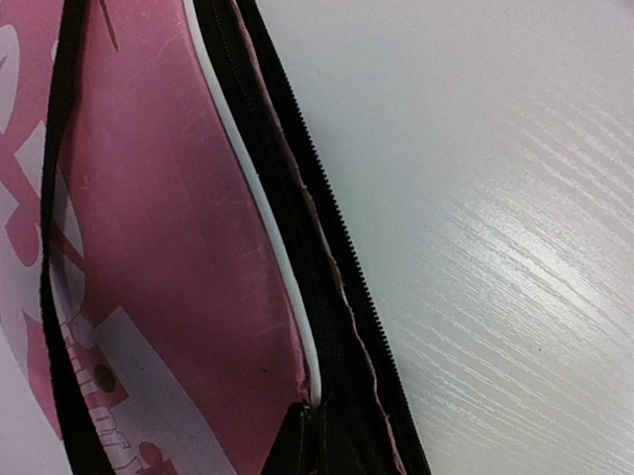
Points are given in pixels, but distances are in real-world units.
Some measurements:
How much distance lies between point x=367, y=234 and point x=544, y=86, point to point? Tell me briefly.
7.8 cm
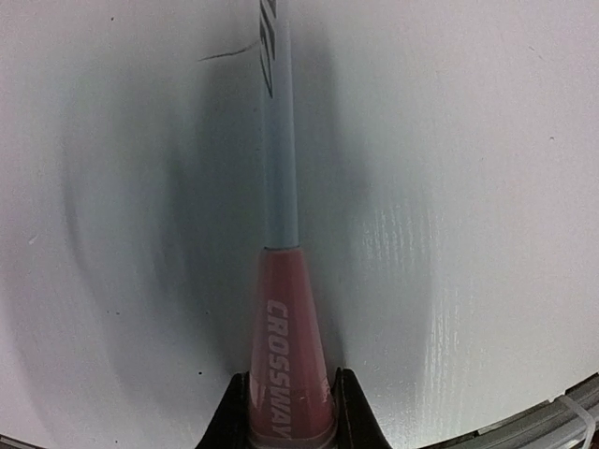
How much distance lies between point x=11, y=228 and point x=71, y=356, point to point? Tell me briefly.
5.4 cm
